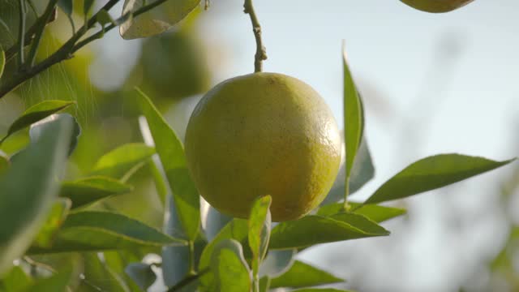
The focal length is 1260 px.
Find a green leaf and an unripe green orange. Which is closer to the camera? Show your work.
Green leaf: at (105, 234), depth ≈ 52.1 cm
Unripe green orange: at (263, 146), depth ≈ 58.6 cm
Compare the depths: 52.1 < 58.6
Answer: green leaf
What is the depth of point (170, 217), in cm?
70.8
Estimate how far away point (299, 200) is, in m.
0.606
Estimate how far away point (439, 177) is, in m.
0.639
